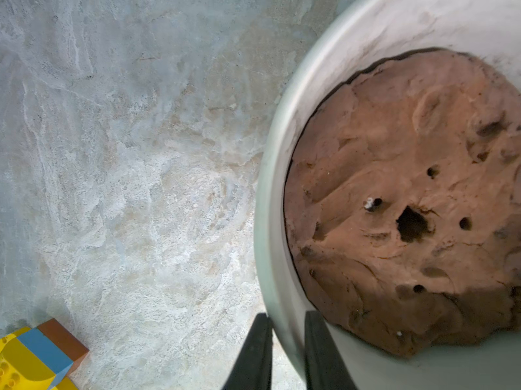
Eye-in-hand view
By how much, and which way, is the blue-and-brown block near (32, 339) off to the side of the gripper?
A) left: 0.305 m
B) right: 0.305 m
A)
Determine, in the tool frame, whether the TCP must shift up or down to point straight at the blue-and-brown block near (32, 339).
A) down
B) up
A)
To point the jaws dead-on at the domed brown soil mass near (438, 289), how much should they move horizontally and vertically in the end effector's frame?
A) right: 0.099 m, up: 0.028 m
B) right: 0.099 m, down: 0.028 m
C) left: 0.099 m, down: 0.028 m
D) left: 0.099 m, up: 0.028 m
B)
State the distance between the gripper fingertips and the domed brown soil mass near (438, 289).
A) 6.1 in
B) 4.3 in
B)
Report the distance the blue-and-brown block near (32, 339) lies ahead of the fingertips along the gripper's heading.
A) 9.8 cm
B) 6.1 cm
A)
